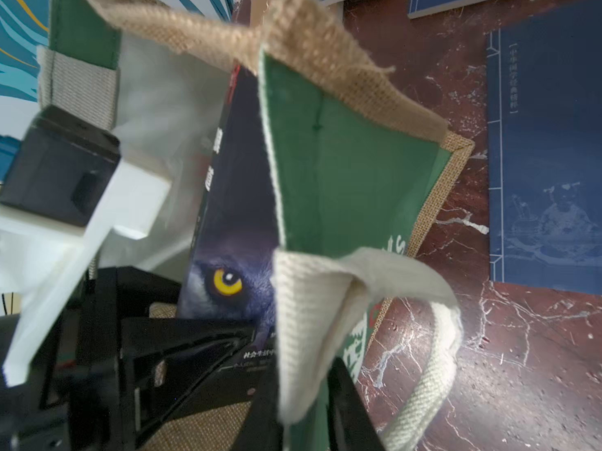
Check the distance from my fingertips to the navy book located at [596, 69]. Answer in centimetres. 25.2 centimeters
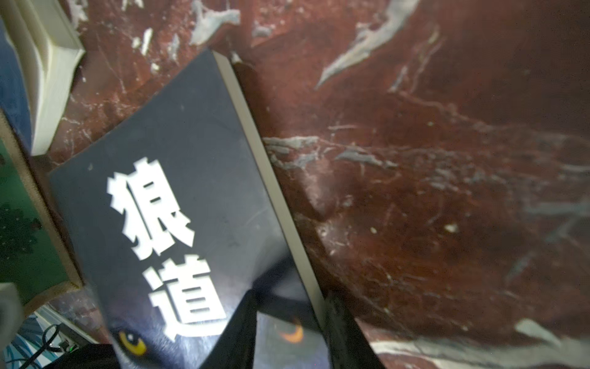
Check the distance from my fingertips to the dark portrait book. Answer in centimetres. 5.1 centimeters
